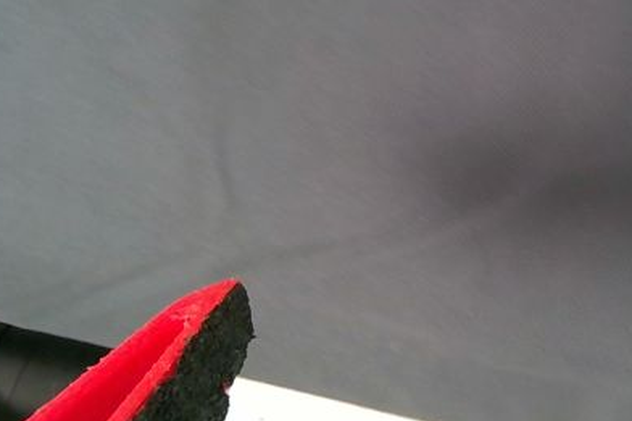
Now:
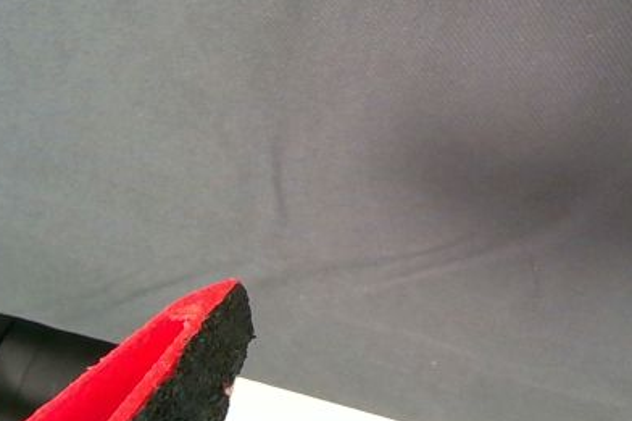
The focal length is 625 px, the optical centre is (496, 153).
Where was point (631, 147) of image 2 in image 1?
[566, 120]
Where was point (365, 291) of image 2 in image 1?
[320, 276]
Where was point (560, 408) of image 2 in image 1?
[523, 388]
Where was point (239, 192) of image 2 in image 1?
[187, 181]
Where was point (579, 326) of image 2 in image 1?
[534, 303]
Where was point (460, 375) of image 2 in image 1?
[421, 357]
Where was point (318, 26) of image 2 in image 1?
[249, 10]
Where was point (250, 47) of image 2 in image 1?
[185, 34]
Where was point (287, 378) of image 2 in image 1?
[252, 368]
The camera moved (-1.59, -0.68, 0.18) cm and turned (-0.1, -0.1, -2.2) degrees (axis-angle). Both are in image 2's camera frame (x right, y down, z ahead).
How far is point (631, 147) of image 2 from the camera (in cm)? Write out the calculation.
In image 1: (566, 120)
Lens distortion: small
Corrected for the turn = (566, 120) rotated by (0.1, 0.1, 2.2) degrees = (568, 122)
Parallax in x = 568 − 631 = -63 px
Pixels from centre = 568 − 496 = 72 px
Depth = (focal length × move right − pixels from centre × move ahead) ÷ parallax = (625 × (-1.59) − 72 × 0.18) ÷ (-63) = (-993.75 − 12.96) ÷ (-63) = -1006.71 ÷ (-63) = 16.0 cm
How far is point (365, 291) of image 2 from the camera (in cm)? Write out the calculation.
In image 1: (320, 276)
Lens distortion: small
Corrected for the turn = (320, 276) rotated by (0.1, 0.1, 2.2) degrees = (317, 268)
Parallax in x = 317 − 365 = -48 px
Pixels from centre = 317 − 496 = -179 px
Depth = (focal length × move right − pixels from centre × move ahead) ÷ parallax = (625 × (-1.59) − (-179) × 0.18) ÷ (-48) = (-993.75 − (-32.22)) ÷ (-48) = -961.53 ÷ (-48) = 20.0 cm
